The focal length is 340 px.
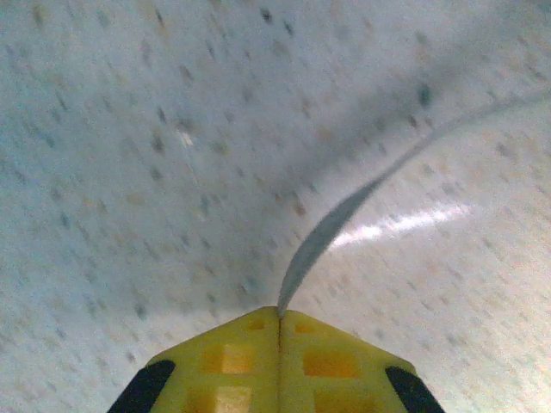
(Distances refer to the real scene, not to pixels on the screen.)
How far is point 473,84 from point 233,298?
85 mm

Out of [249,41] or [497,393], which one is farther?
[497,393]

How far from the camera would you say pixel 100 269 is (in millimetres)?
88

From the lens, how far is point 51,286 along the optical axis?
88mm

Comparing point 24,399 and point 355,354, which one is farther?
point 24,399

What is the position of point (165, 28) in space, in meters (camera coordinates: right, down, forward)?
(-0.022, -0.036, 0.067)

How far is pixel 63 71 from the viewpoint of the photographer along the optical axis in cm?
6.8

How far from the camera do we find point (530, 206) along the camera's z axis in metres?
0.100

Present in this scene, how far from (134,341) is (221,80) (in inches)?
3.14

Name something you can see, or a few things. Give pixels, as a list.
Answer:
- lace (344, 216)

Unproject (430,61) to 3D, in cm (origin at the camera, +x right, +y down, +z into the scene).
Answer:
(3.6, -3.4, 7.7)

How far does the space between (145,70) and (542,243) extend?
12.6cm

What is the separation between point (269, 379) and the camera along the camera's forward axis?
5.9cm

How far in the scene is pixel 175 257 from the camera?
0.090 metres

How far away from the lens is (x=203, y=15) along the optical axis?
6.7 centimetres

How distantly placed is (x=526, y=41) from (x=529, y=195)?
44 millimetres

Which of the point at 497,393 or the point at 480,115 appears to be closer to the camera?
the point at 480,115

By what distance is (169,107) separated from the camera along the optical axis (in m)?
0.074
